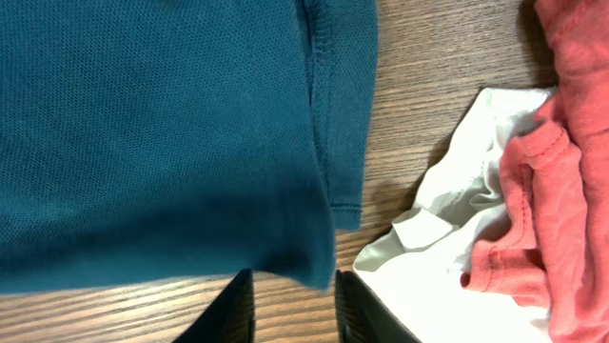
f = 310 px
Laterally, the red cloth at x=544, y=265 lies away from the gripper tips by 4 inches right.
